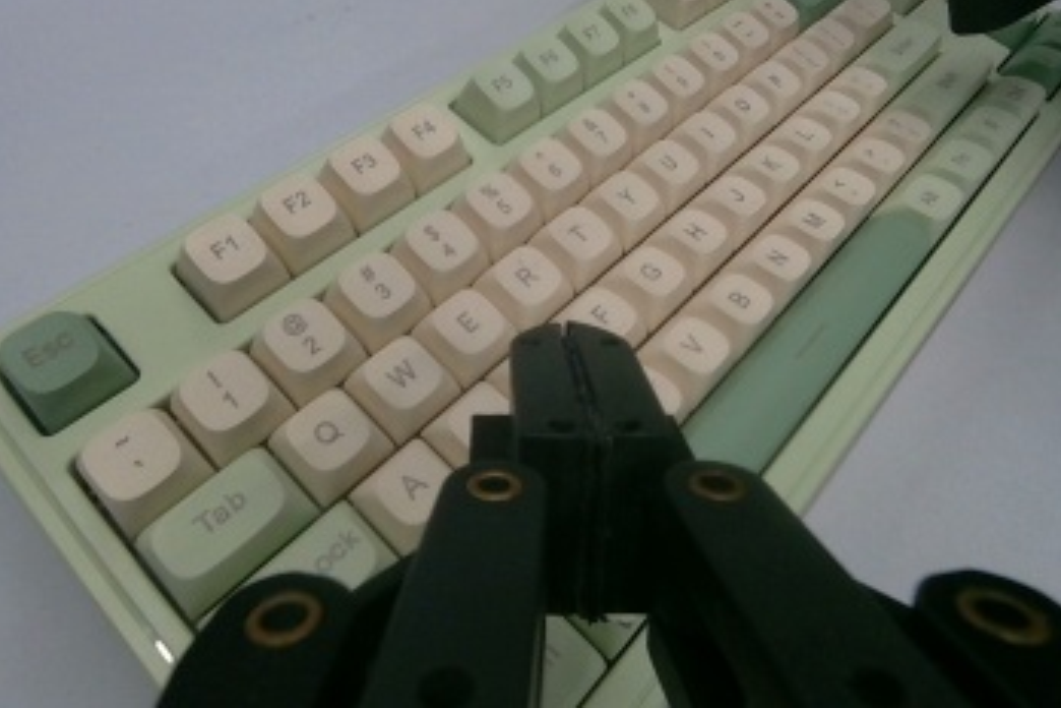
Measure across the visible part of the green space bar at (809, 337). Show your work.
Physical span ≈ 1.7 cm
Edges: (784, 316), (842, 364)
Apparent span = √((842 - 784)² + (364 - 316)²) = 75 px
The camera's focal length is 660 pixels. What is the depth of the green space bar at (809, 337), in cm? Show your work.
Distance = focal length · physical span / apparent span = 660 · 1.7 / 75 = 15.0 cm
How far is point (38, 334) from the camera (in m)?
0.123
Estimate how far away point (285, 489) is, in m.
0.119
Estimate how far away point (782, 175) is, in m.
0.178
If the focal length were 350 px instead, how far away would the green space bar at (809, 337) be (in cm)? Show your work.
Distance = focal length · physical span / apparent span = 350 · 1.7 / 75 = 7.9 cm
